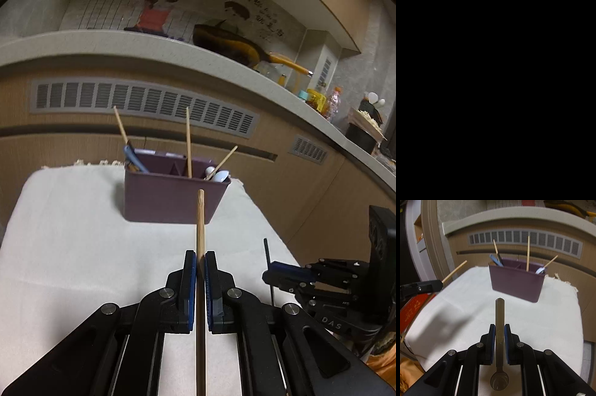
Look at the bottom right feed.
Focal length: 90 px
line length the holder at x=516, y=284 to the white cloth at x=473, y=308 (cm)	15.7
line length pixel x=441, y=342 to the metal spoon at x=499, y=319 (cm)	21.1
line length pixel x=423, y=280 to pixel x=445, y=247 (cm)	143.7
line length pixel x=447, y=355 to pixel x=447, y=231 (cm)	69.1
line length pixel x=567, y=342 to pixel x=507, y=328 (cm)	19.7
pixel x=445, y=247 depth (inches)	20.6
